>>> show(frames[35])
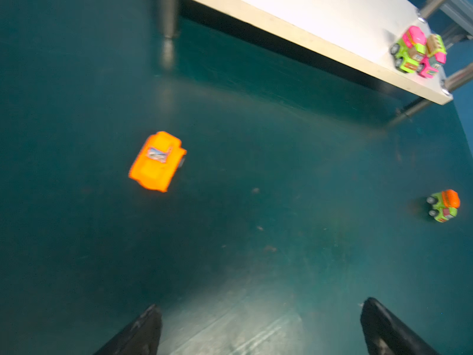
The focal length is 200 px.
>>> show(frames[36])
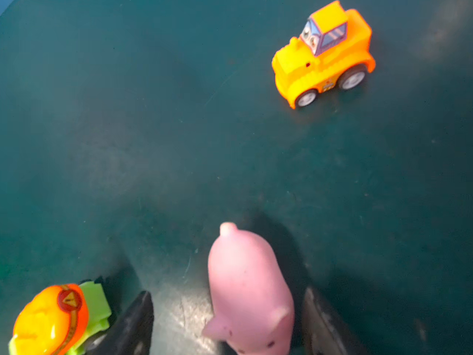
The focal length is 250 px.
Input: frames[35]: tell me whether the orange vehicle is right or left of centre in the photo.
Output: Left
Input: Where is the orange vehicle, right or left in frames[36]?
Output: Right
